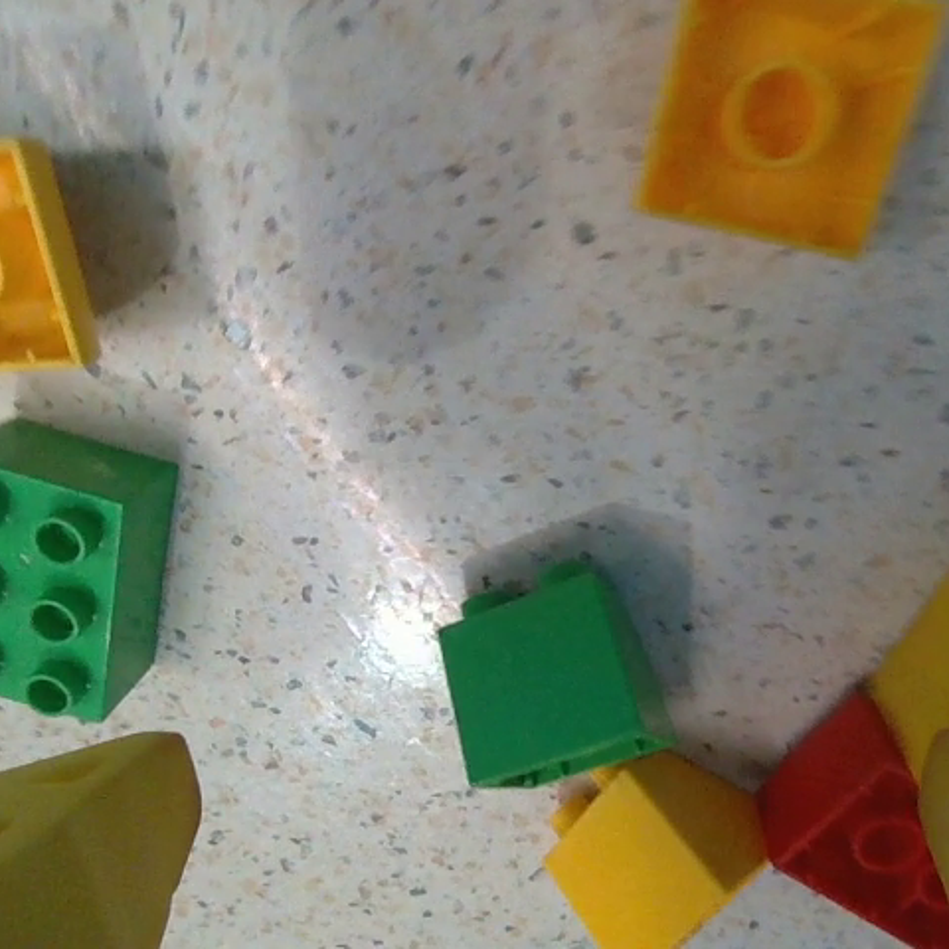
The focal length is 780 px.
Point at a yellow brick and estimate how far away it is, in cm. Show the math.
Pixel: (657, 845)
Edges: (579, 916), (726, 783)
Apparent span = √((726 − 579)² + (916 − 783)²) = 198 px
True span ≈ 4.0 cm
Depth = focal length × true span / apparent span = 780 × 4.0 / 198 = 15.8 cm
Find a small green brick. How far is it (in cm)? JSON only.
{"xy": [552, 679], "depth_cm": 13.1}
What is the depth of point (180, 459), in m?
0.144
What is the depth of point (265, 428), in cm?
14.1
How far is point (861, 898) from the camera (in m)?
0.148
